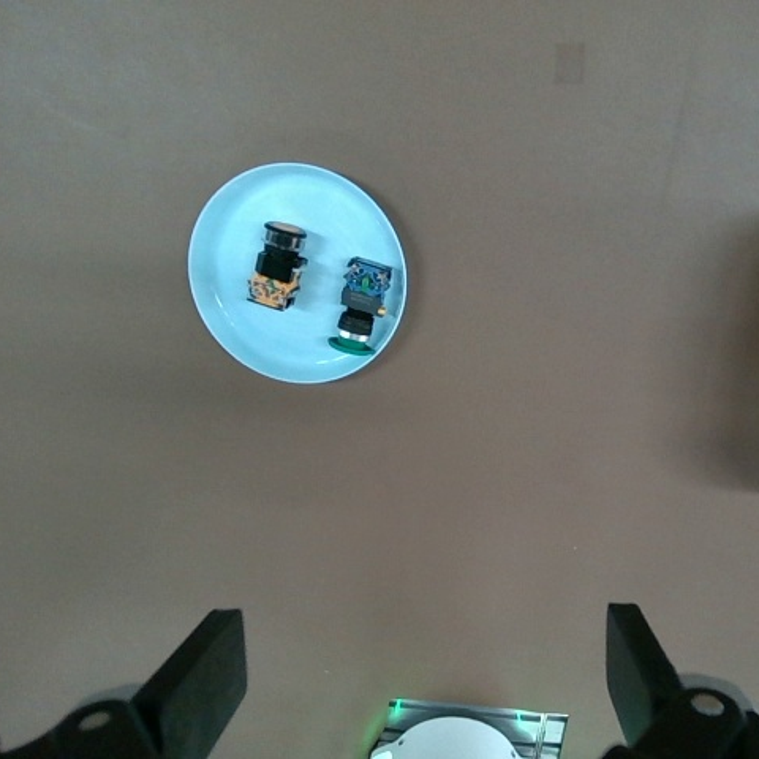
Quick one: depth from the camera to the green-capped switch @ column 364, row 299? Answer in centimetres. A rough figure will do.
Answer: 50 cm
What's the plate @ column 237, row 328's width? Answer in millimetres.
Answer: 185 mm
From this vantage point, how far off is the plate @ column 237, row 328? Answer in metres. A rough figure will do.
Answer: 0.54 m
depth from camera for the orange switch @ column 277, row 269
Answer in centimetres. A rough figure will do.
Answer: 50 cm
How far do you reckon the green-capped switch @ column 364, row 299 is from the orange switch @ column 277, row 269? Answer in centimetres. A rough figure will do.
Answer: 7 cm
